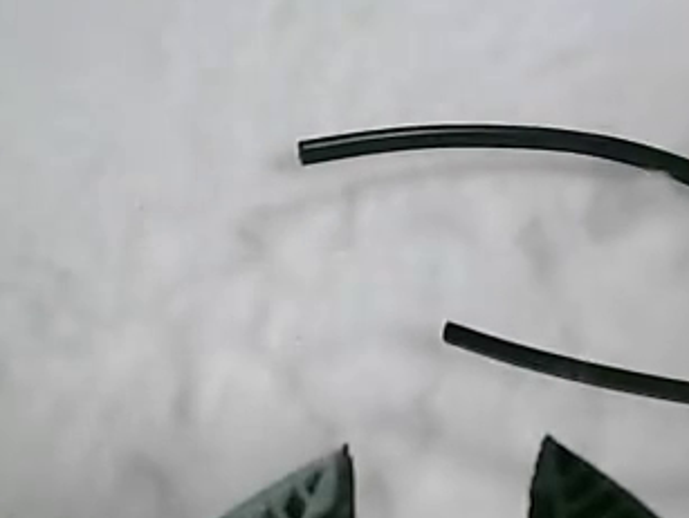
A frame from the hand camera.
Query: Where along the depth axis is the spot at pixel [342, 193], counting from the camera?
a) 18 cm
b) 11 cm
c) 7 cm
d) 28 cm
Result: a
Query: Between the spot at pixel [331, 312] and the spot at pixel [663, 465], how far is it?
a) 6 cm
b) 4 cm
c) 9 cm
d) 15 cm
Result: a
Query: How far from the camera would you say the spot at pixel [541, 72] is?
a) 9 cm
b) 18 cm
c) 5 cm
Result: b
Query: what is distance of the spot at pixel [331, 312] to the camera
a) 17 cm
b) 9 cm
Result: a
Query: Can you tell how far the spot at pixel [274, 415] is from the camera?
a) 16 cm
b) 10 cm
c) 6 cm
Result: a
